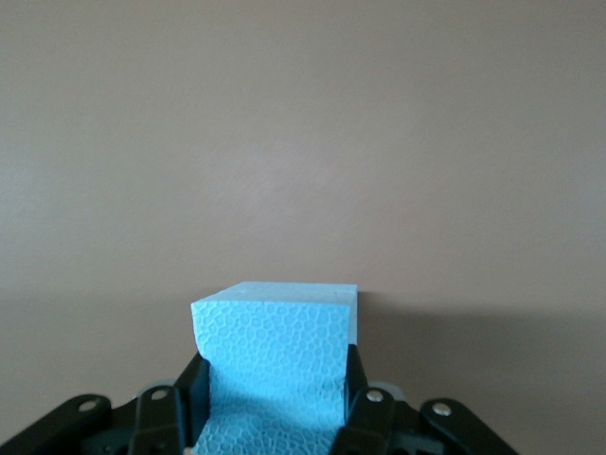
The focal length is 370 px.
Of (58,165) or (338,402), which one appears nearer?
(338,402)

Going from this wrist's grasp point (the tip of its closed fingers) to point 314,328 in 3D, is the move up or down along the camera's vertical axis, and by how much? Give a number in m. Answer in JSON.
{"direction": "up", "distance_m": 0.023}

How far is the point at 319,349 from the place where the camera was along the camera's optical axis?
0.440ft

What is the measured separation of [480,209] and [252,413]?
168 millimetres

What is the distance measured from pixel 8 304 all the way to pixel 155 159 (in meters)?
0.15

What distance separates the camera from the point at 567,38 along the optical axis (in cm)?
21.5

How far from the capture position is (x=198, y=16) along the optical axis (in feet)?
0.82

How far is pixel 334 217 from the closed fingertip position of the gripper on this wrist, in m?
0.10

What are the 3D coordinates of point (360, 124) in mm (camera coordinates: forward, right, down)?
(228, 34, -65)

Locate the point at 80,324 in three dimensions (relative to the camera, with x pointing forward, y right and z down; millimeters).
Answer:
(247, -153, 65)

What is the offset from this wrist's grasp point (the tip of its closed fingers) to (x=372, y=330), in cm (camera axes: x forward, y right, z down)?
(5.6, 5.1, 0.1)

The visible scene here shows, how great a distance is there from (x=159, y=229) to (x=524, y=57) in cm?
25.2

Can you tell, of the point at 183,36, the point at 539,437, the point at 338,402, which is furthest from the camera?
the point at 183,36

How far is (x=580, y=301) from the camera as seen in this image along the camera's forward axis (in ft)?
0.67

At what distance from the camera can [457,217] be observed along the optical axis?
0.22 meters

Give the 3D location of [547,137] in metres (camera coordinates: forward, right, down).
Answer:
(0.213, 0.142, -0.053)

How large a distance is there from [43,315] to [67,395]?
0.06 metres

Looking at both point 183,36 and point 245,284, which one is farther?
point 183,36

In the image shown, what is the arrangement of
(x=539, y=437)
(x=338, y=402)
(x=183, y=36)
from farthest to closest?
(x=183, y=36)
(x=539, y=437)
(x=338, y=402)

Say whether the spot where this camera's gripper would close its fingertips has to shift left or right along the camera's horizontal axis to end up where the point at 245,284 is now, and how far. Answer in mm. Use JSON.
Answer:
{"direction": "left", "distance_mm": 24}

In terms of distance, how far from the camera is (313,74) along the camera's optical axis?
23.4 centimetres

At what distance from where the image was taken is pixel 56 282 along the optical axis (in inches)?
9.89

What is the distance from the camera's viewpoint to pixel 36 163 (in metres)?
0.26

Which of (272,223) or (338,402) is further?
(272,223)

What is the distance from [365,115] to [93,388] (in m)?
0.25

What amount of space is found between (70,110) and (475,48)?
0.901 ft

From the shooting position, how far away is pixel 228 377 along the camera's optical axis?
0.14 meters
